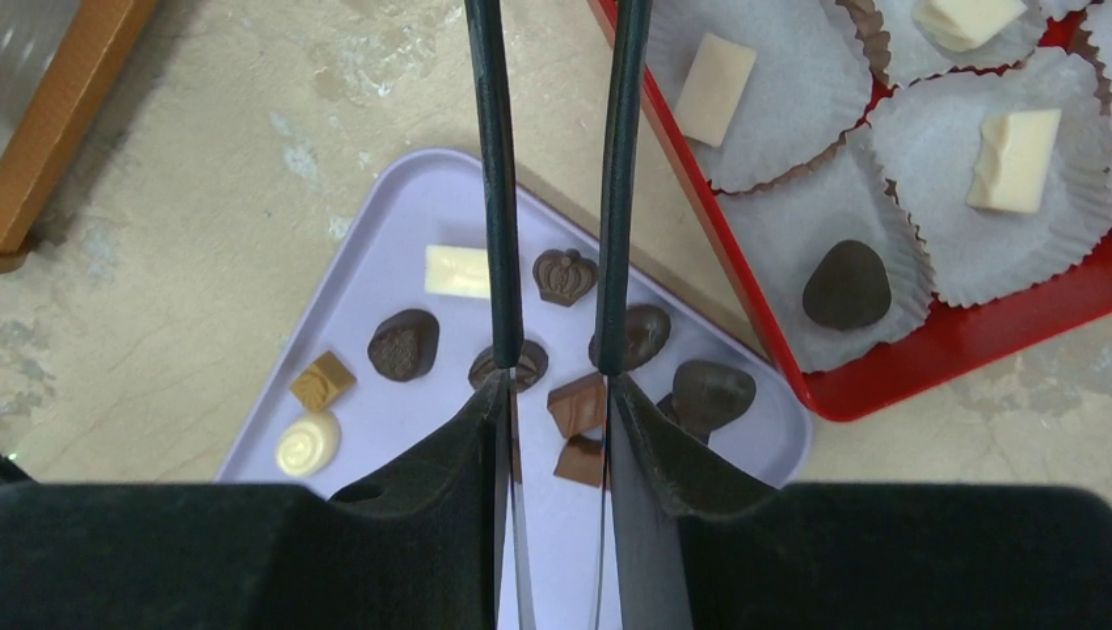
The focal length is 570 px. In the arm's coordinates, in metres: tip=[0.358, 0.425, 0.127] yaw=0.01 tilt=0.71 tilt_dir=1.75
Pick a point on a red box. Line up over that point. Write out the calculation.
Red box: pixel (967, 337)
Going straight down, the gripper lands at: (597, 311)
Gap right in the picture: about 0.134 m
Gap up in the picture: about 0.000 m
Picture right, in the arm's axes = (cos(yaw), sin(yaw)) = (cos(0.01), sin(0.01)) = (1.000, 0.010)
Picture up, in the arm's axes = (-sin(yaw), cos(yaw)) = (-0.010, 1.000)
Move = gap right * picture right + gap up * picture up = 0.134 * (1.000, 0.010) + 0.000 * (-0.010, 1.000) = (0.134, 0.001) m
New position = tip + move = (0.358, 0.425) + (0.134, 0.001) = (0.492, 0.426) m
Length of the move = sqrt(0.134^2 + 0.001^2) = 0.134 m
Lined up already (within 0.02 m)? 0.134 >= 0.02, so no
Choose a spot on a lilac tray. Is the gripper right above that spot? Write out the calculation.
Lilac tray: pixel (422, 209)
Going straight down, the gripper lands at: (597, 311)
Gap right in the picture: about -0.077 m
Gap up in the picture: about 0.044 m
Picture right, in the arm's axes = (cos(yaw), sin(yaw)) = (cos(0.01), sin(0.01)) = (1.000, 0.010)
Picture up, in the arm's axes = (-sin(yaw), cos(yaw)) = (-0.010, 1.000)
Move = gap right * picture right + gap up * picture up = -0.077 * (1.000, 0.010) + 0.044 * (-0.010, 1.000) = (-0.077, 0.043) m
New position = tip + move = (0.358, 0.425) + (-0.077, 0.043) = (0.281, 0.468) m
Length of the move = sqrt((-0.077)^2 + 0.043^2) = 0.088 m
Lined up (within 0.02 m)? 0.088 >= 0.02, so no
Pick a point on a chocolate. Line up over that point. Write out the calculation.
Chocolate: pixel (847, 292)
Going straight down, the gripper lands at: (597, 311)
Gap right in the picture: about 0.097 m
Gap up in the picture: about 0.013 m
Picture right, in the arm's axes = (cos(yaw), sin(yaw)) = (cos(0.01), sin(0.01)) = (1.000, 0.010)
Picture up, in the arm's axes = (-sin(yaw), cos(yaw)) = (-0.010, 1.000)
Move = gap right * picture right + gap up * picture up = 0.097 * (1.000, 0.010) + 0.013 * (-0.010, 1.000) = (0.097, 0.014) m
New position = tip + move = (0.358, 0.425) + (0.097, 0.014) = (0.455, 0.439) m
Length of the move = sqrt(0.097^2 + 0.014^2) = 0.098 m
Lined up already (within 0.02 m)? 0.098 >= 0.02, so no
